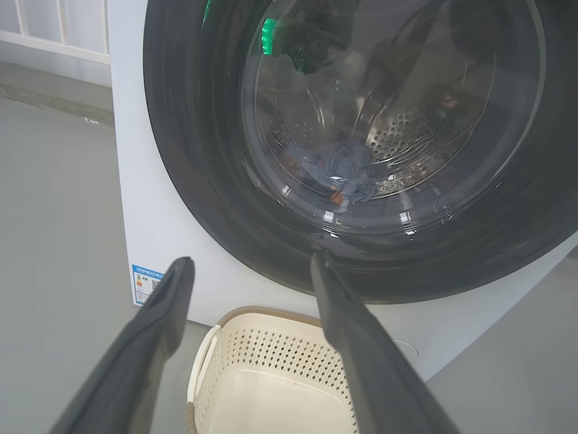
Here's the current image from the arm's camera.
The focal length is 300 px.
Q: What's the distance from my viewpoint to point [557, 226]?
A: ~12.1 inches.
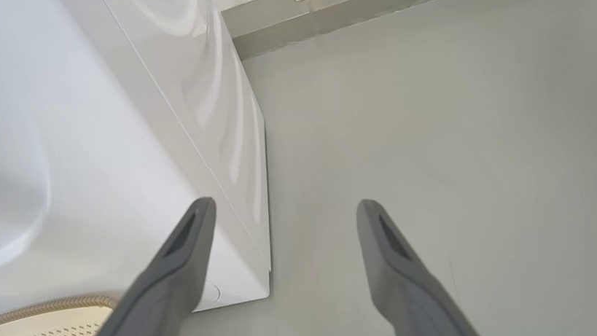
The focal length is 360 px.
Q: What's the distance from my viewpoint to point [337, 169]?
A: ~24.1 inches.
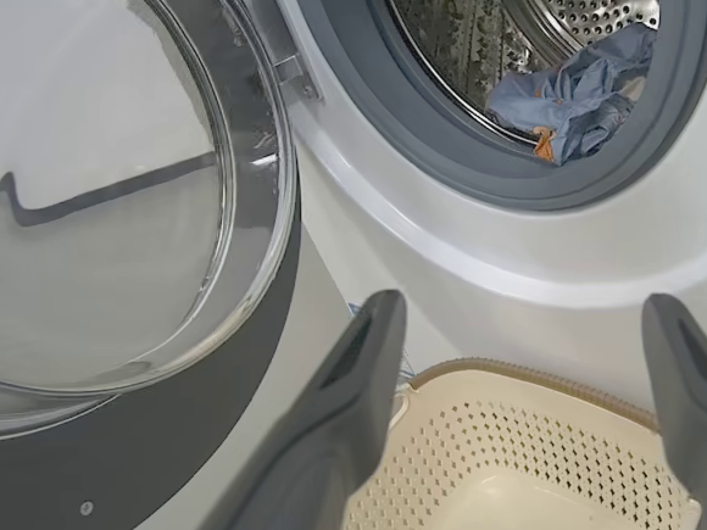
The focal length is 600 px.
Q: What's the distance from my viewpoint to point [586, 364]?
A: ~17.9 inches.
